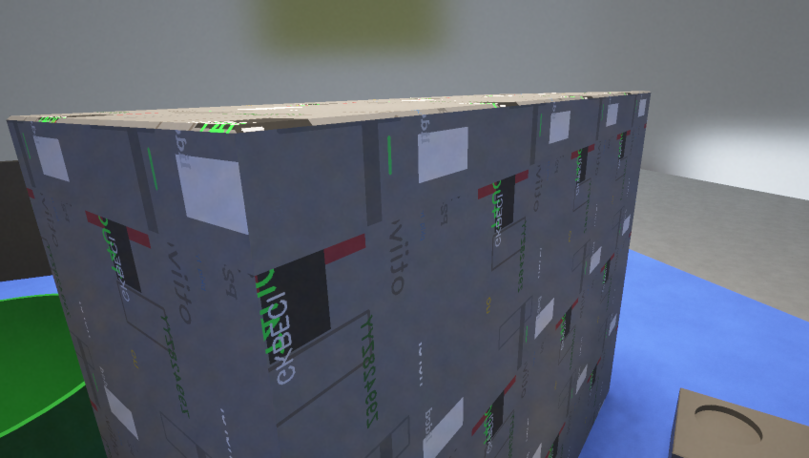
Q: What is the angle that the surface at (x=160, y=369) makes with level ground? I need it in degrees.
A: 90 degrees.
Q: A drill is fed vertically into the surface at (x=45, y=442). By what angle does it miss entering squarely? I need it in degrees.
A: 86 degrees.
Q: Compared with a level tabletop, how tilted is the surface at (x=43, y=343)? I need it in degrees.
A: 81 degrees.
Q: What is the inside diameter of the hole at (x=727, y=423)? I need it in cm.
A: 3 centimetres.
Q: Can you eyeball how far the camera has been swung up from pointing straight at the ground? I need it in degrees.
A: 72 degrees.
